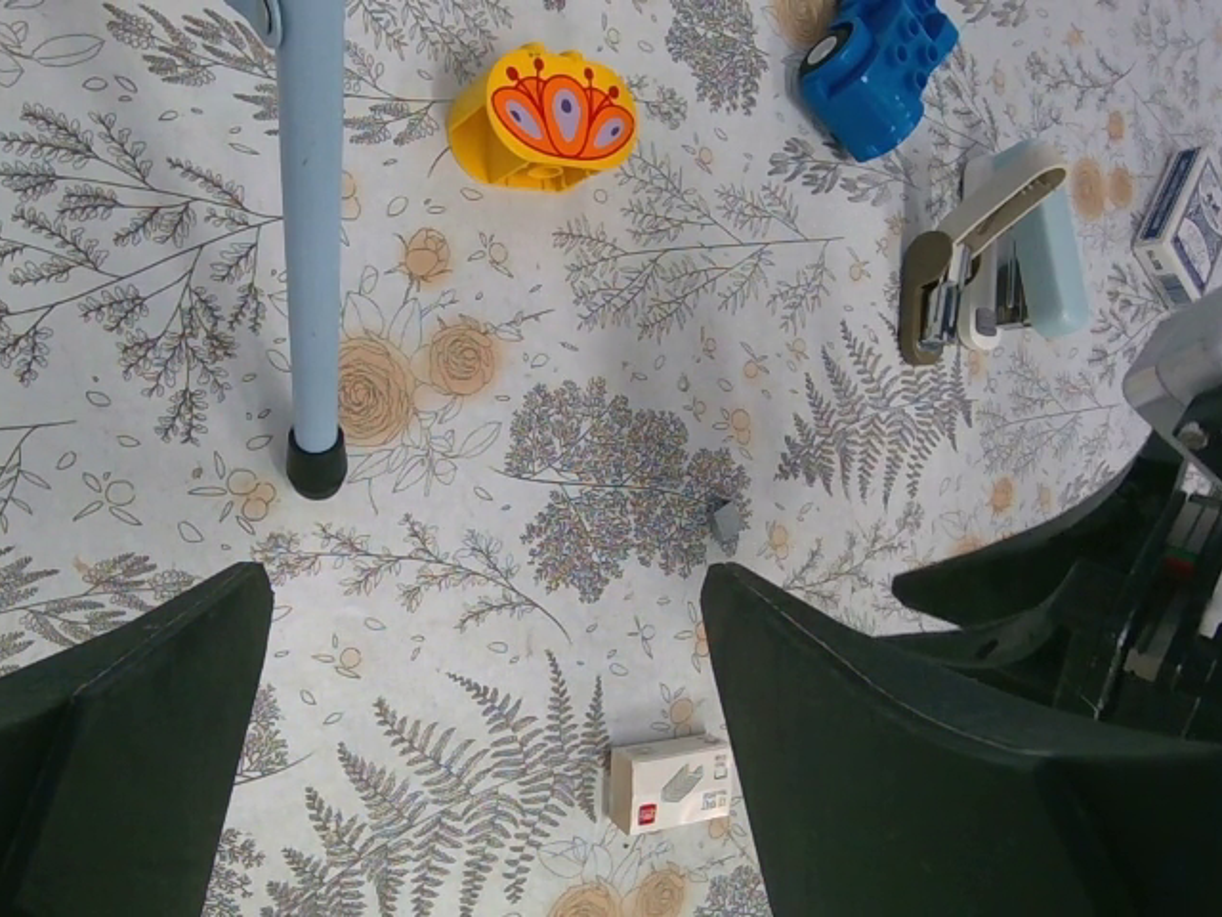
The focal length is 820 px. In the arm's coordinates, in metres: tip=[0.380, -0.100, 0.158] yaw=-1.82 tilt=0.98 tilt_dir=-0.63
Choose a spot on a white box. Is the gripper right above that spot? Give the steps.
White box: at (669, 774)
Where the gripper would land: (284, 526)
Error right in the picture ≈ 0.155 m
Error up in the picture ≈ -0.106 m
Picture right, in the arm's axes = (cos(yaw), sin(yaw)) = (cos(-1.82), sin(-1.82)) = (-0.247, -0.969)
Picture up, in the arm's axes = (-sin(yaw), cos(yaw)) = (0.969, -0.247)
Move = error right × picture right + error up × picture up = 0.155 × (-0.247, -0.969) + (-0.106) × (0.969, -0.247) = (-0.141, -0.124) m
New position = tip + move = (0.380, -0.100) + (-0.141, -0.124) = (0.239, -0.224) m
Length of the move = √((-0.141)² + (-0.124)²) = 0.188 m
Lined up (within 0.02 m)? 0.188 ≥ 0.02, so no
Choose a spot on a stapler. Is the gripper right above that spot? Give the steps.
Stapler: at (995, 266)
Where the gripper would land: (284, 526)
Error right in the picture ≈ 0.360 m
Error up in the picture ≈ 0.126 m
Picture right, in the arm's axes = (cos(yaw), sin(yaw)) = (cos(-1.82), sin(-1.82)) = (-0.247, -0.969)
Picture up, in the arm's axes = (-sin(yaw), cos(yaw)) = (0.969, -0.247)
Move = error right × picture right + error up × picture up = 0.360 × (-0.247, -0.969) + 0.126 × (0.969, -0.247) = (0.033, -0.380) m
New position = tip + move = (0.380, -0.100) + (0.033, -0.380) = (0.413, -0.480) m
Length of the move = √(0.033² + (-0.380)²) = 0.381 m
Lined up (within 0.02 m)? 0.381 ≥ 0.02, so no
